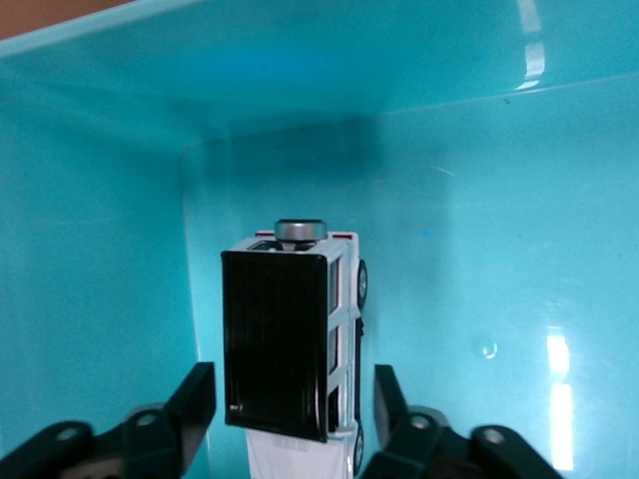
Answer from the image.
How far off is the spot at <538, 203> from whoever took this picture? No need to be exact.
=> 16 centimeters
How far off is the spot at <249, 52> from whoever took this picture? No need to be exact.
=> 13 centimeters
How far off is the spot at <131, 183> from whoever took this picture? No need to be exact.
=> 18 centimeters
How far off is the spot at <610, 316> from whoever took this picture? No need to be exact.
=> 16 centimeters
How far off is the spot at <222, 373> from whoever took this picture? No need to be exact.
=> 21 centimeters
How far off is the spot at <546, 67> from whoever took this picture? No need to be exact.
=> 14 centimeters
